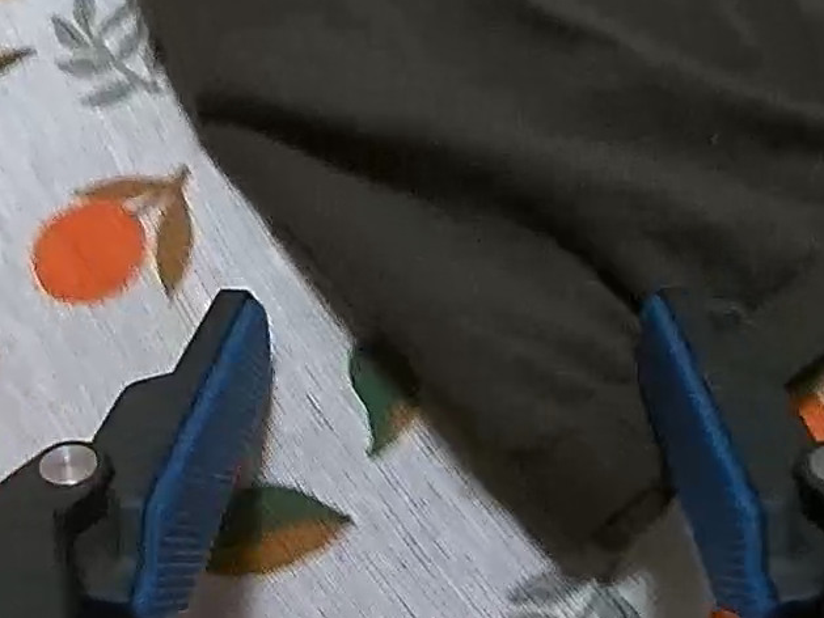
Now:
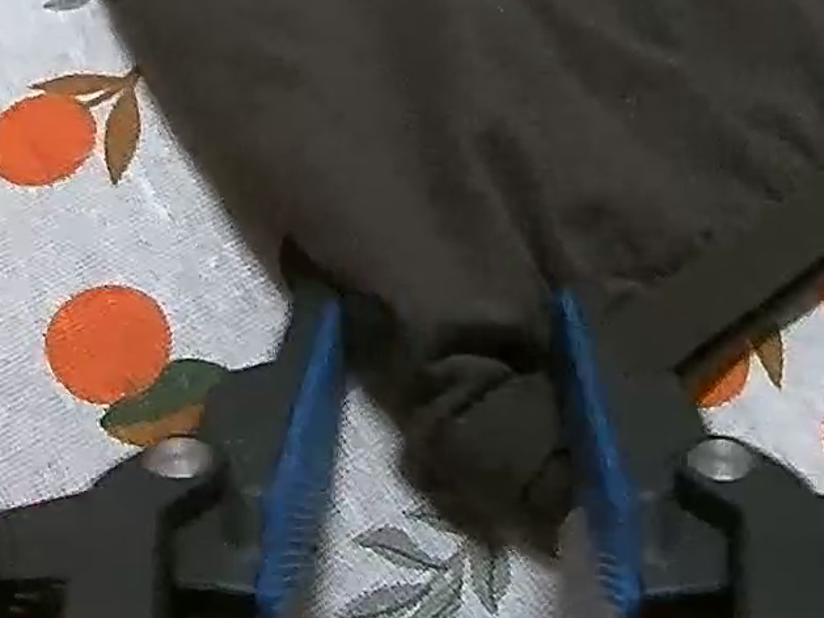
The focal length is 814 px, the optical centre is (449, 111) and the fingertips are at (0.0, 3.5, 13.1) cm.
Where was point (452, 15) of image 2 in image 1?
[517, 68]
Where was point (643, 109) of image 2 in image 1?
[730, 142]
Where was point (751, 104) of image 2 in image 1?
out of view
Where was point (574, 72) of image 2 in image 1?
[652, 112]
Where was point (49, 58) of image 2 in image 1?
[90, 161]
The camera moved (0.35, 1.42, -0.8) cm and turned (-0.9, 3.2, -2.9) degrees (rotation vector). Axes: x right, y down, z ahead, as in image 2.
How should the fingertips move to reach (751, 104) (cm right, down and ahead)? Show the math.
In image 1: out of view, so can't triangulate
Estimated depth ≈ 16.2 cm
Right of the camera ≈ 6.3 cm
Down from the camera ≈ -0.2 cm
Offset = (right, down, depth) − fingertips = (6.3, -0.2, 16.2) − (0.0, 3.5, 13.1) = (6.3, -3.7, 3.1) cm
Would closing now pinch that exact spot? no
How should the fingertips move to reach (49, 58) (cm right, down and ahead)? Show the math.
In image 1: (90, 161)
Lens distortion: too large to triangulate
Estimated depth ≈ 14.9 cm
Right of the camera ≈ -8.1 cm
Down from the camera ≈ -1.1 cm
Offset = (right, down, depth) − fingertips = (-8.1, -1.1, 14.9) − (0.0, 3.5, 13.1) = (-8.1, -4.6, 1.8) cm
Would closing now pinch that exact spot? no
